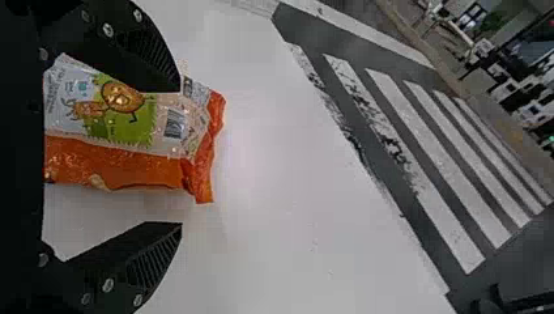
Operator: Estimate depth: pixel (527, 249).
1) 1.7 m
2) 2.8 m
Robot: 2)
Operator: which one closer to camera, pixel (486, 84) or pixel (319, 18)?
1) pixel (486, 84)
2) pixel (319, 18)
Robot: 2)
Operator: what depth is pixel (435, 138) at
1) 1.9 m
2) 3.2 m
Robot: 2)
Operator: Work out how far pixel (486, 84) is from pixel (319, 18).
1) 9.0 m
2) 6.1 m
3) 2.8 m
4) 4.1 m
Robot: 4)
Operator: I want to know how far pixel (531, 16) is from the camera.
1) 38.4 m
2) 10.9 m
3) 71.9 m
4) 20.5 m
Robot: 2)
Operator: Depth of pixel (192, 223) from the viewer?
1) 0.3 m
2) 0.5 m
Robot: 1)
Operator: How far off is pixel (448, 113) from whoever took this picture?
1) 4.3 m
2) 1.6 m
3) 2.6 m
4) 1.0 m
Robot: 1)
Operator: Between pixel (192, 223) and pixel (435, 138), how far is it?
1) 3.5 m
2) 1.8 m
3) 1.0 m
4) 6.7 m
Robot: 1)
